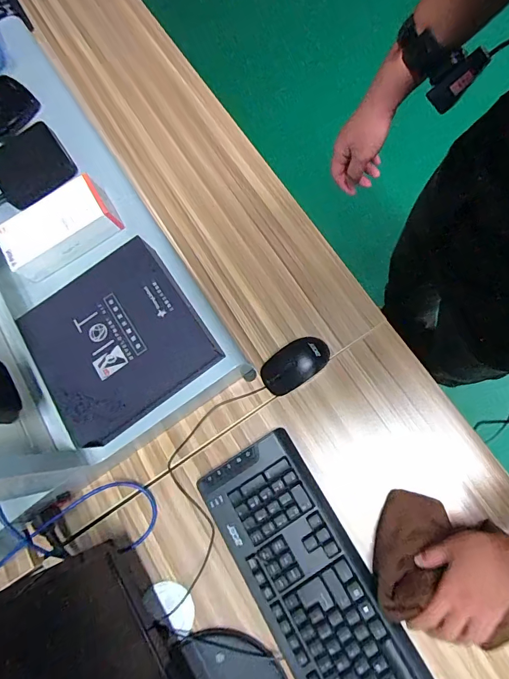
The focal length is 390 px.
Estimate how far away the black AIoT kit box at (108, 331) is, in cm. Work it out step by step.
Edges: (48, 392), (185, 295)
Real span: about 22.2 cm
Apparent span = sqrt((185 - 48)^2 + (392 - 295)^2) = 168 px
Depth = focal length * real span / apparent span = 390 * 22.2 / 168 = 51.5 cm
